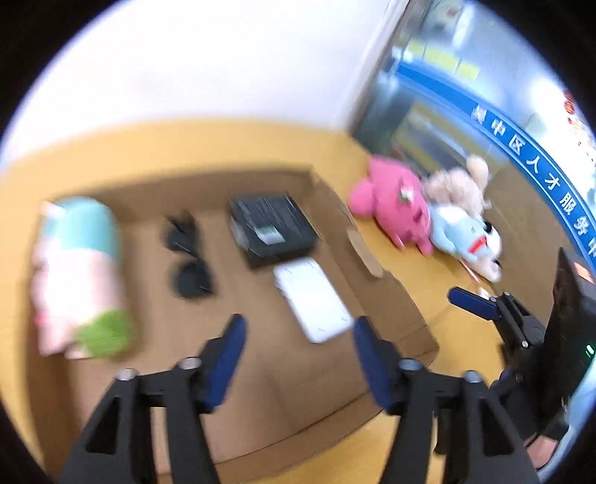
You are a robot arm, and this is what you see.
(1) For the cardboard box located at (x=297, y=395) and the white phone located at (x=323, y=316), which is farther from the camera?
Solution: The white phone.
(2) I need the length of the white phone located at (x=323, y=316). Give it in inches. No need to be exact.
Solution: 4 in.
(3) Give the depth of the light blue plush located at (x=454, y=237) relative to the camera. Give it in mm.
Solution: 439 mm.
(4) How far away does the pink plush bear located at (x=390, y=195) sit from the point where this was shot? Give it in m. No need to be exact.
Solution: 0.43 m.
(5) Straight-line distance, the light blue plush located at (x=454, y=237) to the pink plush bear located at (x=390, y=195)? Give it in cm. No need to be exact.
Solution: 19 cm.
